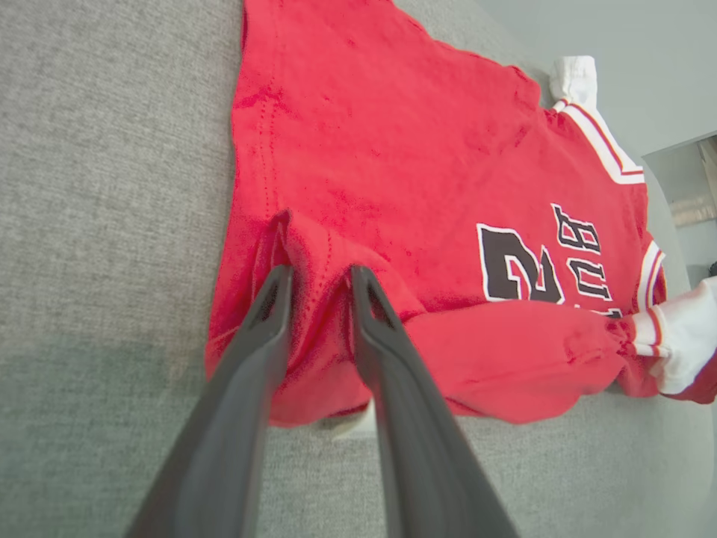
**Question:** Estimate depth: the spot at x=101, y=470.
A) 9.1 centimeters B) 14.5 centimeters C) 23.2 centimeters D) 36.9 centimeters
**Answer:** A

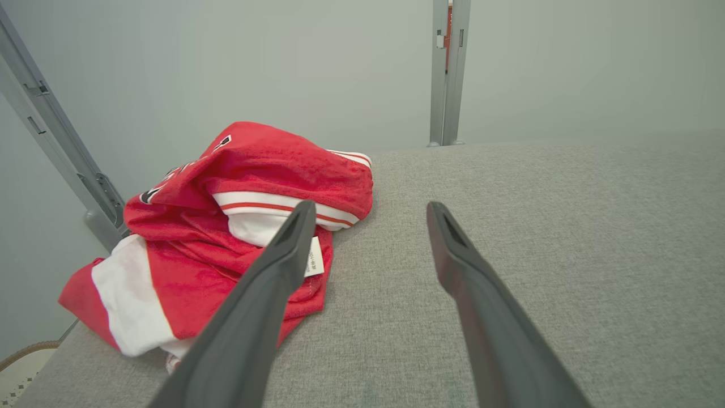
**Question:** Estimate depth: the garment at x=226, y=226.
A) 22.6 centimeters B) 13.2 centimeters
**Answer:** A

